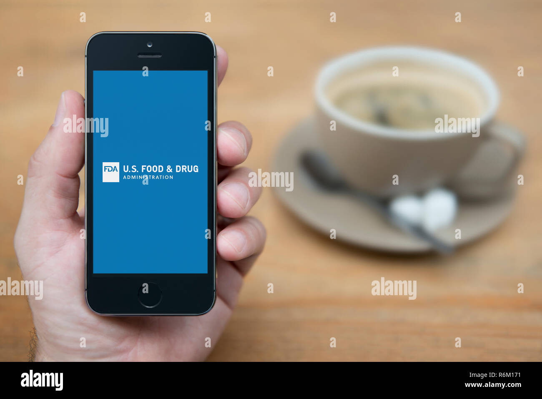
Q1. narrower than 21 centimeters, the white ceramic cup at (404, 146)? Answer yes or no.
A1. Yes.

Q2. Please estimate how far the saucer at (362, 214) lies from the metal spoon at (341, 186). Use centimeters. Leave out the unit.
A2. 3.0

